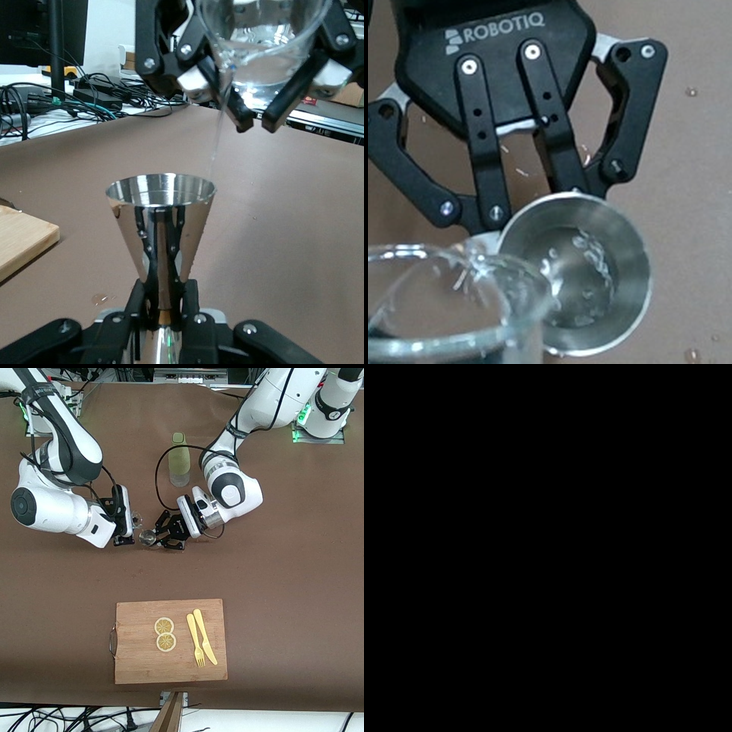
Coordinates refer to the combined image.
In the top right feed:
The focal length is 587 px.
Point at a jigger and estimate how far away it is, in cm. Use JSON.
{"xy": [583, 270], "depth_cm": 19.0}
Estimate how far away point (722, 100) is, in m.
0.354
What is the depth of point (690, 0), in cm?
38.3
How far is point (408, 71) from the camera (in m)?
0.205
